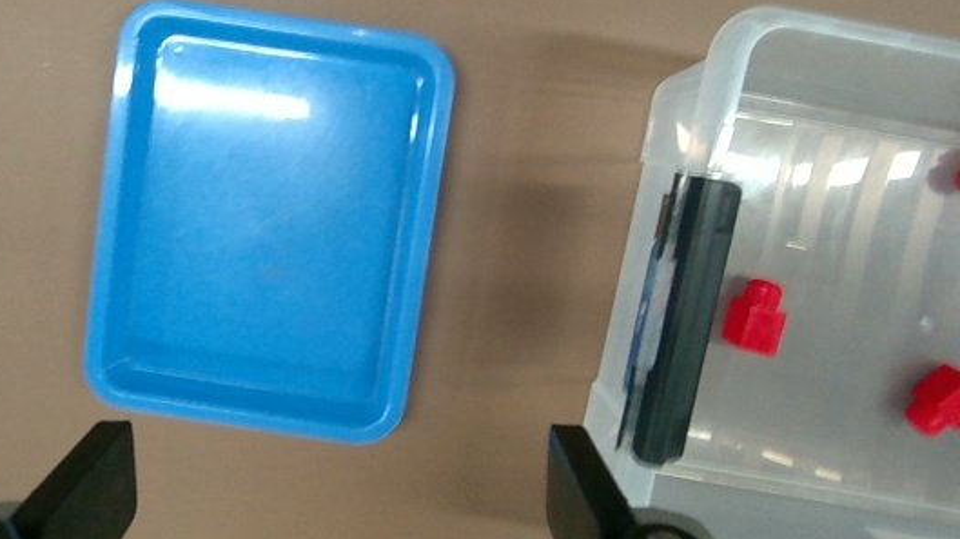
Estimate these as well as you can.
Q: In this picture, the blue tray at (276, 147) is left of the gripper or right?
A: left
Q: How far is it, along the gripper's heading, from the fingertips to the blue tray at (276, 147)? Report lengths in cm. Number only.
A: 42.3
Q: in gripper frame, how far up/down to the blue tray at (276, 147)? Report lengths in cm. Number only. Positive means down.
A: -6.8
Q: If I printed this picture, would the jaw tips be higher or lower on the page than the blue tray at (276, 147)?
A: lower
